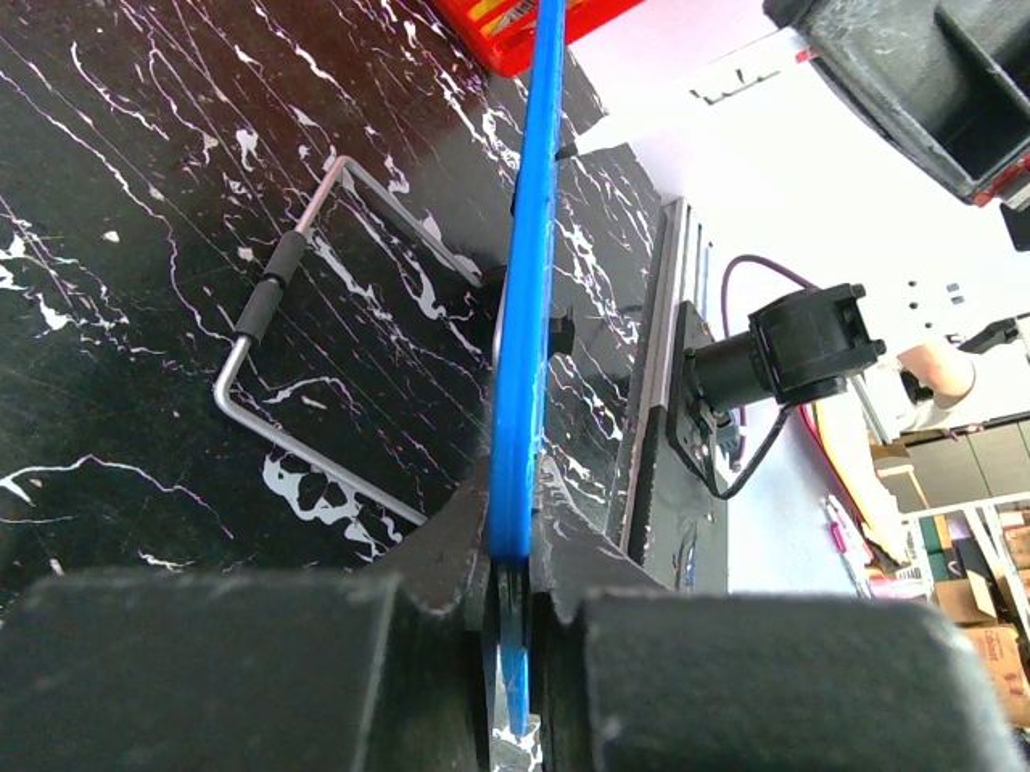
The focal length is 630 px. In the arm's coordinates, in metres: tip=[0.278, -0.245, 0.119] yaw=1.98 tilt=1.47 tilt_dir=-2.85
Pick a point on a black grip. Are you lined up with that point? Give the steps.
Black grip: at (285, 258)
Going straight down, the gripper lands at: (260, 560)
Error right in the image ≈ -0.020 m, after correcting for the viewing angle (in raw pixels, the point is right of the landing spot)
Error up in the image ≈ 0.122 m
Image right, in the arm's axes = (cos(yaw), sin(yaw)) = (cos(1.98), sin(1.98)) = (-0.398, 0.917)
Image up, in the arm's axes = (-sin(yaw), cos(yaw)) = (-0.917, -0.398)
Move = error right * image right + error up * image up = -0.020 * (-0.398, 0.917) + 0.122 * (-0.917, -0.398) = (-0.104, -0.067) m
Target = tip + move = (0.278, -0.245) + (-0.104, -0.067) = (0.174, -0.312) m
Length of the move = sqrt((-0.104)^2 + (-0.067)^2) = 0.124 m
Lined up (within 0.02 m)? 0.124 >= 0.02, so no
